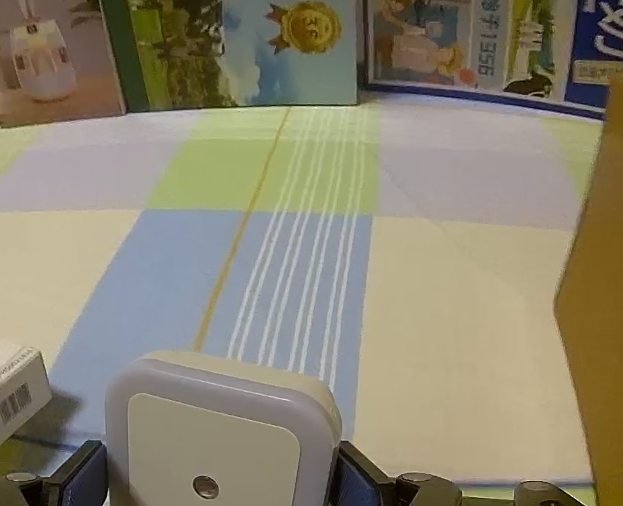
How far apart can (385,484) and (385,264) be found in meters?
0.206

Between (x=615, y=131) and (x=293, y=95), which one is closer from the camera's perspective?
(x=615, y=131)

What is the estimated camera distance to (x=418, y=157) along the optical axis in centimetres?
39.2

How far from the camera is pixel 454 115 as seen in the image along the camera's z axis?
44.8cm

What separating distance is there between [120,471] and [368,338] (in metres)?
0.153

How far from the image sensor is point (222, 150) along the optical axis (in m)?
0.404

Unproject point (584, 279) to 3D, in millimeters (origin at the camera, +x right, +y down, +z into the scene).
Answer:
(126, 8, 231)

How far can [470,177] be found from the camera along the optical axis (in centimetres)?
37.3

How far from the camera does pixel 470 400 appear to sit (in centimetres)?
23.1

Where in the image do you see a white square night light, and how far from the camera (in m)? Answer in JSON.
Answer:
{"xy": [219, 474], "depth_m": 0.121}

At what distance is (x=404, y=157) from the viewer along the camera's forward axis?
393 millimetres

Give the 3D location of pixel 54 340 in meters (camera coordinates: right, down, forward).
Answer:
(-0.131, 0.043, 0.259)

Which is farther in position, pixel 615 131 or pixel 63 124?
pixel 63 124

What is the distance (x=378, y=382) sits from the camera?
240mm

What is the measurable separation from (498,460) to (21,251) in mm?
297

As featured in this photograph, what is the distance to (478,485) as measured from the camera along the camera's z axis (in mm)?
199

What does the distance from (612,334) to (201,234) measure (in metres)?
0.230
